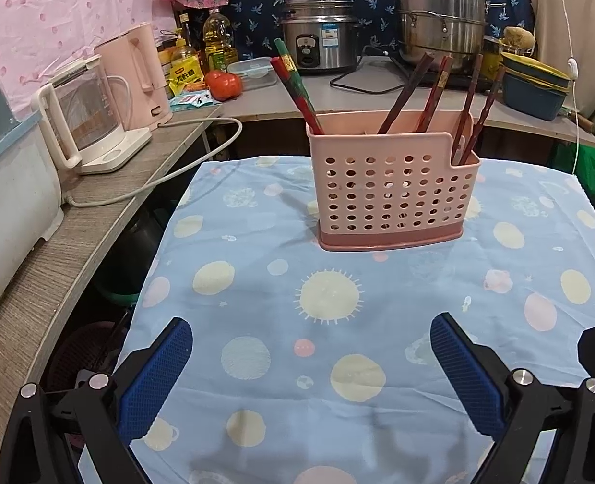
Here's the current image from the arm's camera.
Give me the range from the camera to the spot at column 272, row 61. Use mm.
194 millimetres.
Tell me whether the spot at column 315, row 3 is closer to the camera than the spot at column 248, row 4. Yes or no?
Yes.
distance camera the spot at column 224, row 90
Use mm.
699 millimetres.
